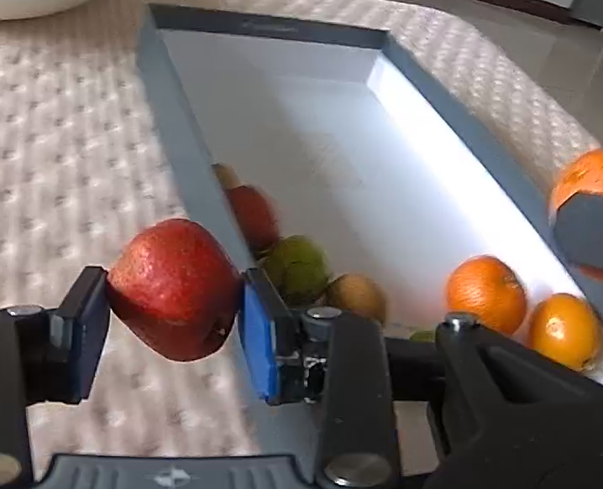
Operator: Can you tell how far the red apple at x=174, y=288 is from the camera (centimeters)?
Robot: 14.1 centimeters.
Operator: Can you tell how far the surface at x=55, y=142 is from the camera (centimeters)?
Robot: 28.6 centimeters.
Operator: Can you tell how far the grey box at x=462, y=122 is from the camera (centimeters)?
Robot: 36.0 centimeters.
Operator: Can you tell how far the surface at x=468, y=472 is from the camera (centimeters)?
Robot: 6.5 centimeters.
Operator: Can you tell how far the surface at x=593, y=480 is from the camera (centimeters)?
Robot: 6.2 centimeters.
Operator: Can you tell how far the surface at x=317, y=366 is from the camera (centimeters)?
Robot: 11.0 centimeters.
